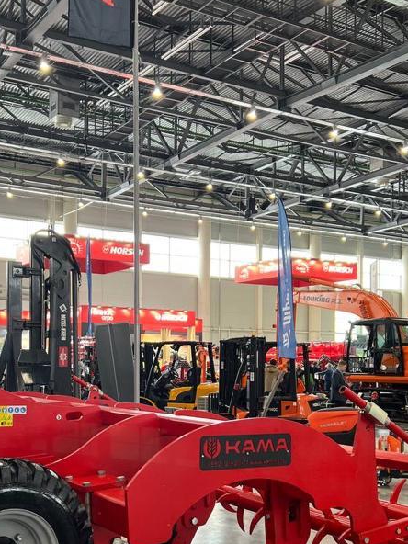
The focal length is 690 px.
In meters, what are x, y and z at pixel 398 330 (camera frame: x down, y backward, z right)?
(1.41, -16.62, 4.59)

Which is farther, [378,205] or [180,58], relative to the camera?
[378,205]

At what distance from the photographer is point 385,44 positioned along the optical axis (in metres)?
15.2

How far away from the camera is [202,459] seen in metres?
2.91

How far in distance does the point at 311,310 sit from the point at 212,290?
603cm

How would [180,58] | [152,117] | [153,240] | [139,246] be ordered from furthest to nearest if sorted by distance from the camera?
1. [153,240]
2. [152,117]
3. [180,58]
4. [139,246]

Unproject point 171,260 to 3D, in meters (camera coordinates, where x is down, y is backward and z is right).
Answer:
(-0.48, -30.30, -1.45)

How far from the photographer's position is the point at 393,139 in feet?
61.0

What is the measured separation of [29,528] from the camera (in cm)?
273

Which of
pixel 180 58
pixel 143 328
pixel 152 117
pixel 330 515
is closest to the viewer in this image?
pixel 330 515

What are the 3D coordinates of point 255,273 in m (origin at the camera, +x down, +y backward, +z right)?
(0.07, -21.63, 1.60)

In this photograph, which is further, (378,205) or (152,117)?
(378,205)

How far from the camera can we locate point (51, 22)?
39.4ft

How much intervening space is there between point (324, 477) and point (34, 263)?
640cm

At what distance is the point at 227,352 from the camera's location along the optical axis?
12590mm

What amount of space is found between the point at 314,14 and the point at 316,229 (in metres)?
18.8

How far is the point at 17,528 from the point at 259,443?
1118 mm

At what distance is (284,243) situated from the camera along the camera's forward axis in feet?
38.7

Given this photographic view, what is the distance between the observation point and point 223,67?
53.7 feet

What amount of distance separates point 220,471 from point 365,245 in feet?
114

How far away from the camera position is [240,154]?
81.0 feet

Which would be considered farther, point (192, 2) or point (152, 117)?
point (152, 117)

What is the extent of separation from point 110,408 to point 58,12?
9.47 m
